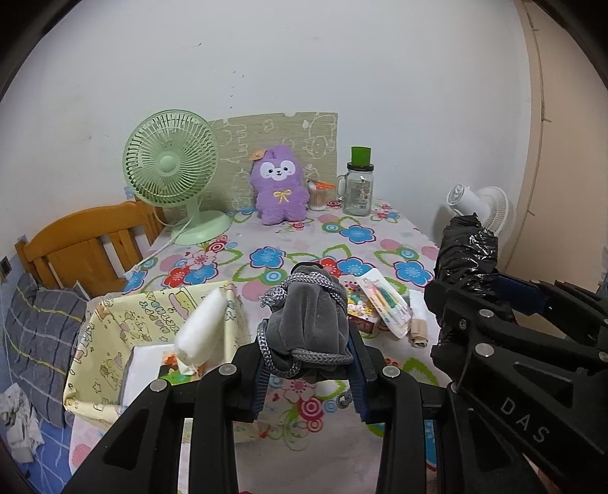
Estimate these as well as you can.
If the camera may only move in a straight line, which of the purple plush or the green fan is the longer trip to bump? the purple plush
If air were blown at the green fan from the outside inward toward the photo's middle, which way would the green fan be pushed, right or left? right
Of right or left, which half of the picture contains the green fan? left
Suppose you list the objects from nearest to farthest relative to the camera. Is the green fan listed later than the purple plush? no
